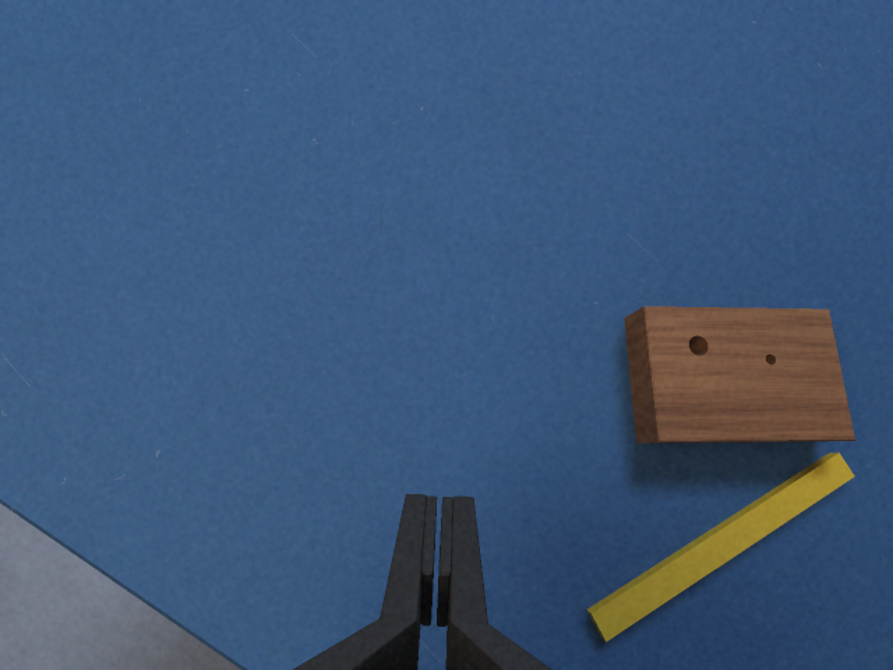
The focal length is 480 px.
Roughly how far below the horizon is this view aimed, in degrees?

76°

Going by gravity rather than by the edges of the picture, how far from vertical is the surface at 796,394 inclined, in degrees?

90°

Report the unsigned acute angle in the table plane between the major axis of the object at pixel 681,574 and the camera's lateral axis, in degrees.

28°

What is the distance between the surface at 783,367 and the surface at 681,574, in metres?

0.08 metres

